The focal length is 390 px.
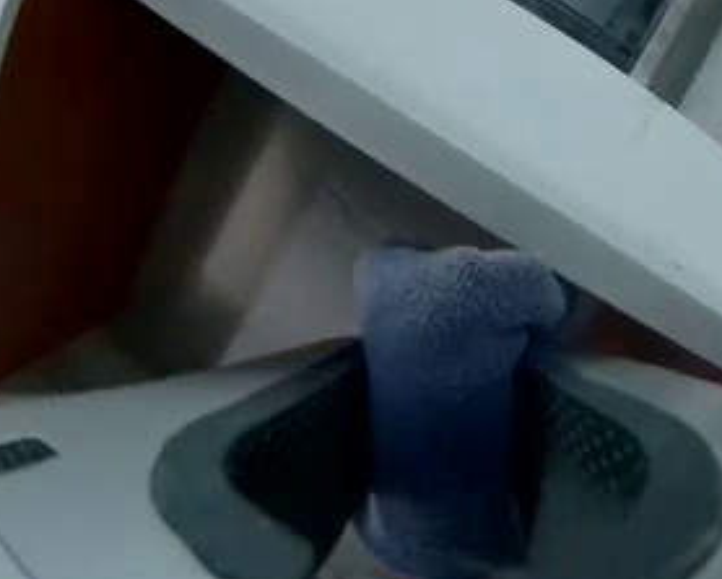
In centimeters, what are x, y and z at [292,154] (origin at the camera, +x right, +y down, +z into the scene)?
(-4.4, -7.9, 23.0)

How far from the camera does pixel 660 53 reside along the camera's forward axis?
1.903 meters

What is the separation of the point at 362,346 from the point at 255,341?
7.95 inches

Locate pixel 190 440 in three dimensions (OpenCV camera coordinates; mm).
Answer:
(-28, 25, 67)

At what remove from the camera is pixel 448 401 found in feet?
0.304

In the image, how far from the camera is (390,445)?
106 millimetres

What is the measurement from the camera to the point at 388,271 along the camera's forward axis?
9.6cm

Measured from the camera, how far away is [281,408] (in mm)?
79

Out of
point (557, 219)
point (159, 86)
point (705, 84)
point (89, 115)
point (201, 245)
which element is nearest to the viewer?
point (557, 219)

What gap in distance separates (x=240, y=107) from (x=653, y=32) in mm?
3169

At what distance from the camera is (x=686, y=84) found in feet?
5.644

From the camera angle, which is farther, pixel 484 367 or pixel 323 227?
pixel 323 227

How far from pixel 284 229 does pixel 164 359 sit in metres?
0.148

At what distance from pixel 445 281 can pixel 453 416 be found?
33mm

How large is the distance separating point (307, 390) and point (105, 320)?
0.274m

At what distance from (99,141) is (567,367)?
0.722 feet

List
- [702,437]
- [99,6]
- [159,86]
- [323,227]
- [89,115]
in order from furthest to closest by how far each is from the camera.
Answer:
[323,227] → [159,86] → [89,115] → [99,6] → [702,437]

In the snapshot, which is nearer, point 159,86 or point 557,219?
point 557,219

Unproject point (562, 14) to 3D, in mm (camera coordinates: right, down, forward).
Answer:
(1414, -1920, 2071)

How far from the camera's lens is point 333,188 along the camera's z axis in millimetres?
231

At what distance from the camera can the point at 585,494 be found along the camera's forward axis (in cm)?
7.7

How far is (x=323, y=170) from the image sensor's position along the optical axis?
0.228 meters

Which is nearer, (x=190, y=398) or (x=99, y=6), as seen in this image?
(x=190, y=398)
